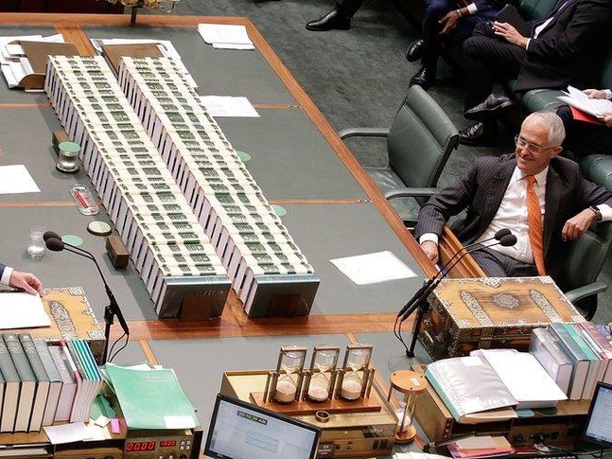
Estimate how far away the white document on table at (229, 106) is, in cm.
644.9
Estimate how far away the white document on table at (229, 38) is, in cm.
721.5
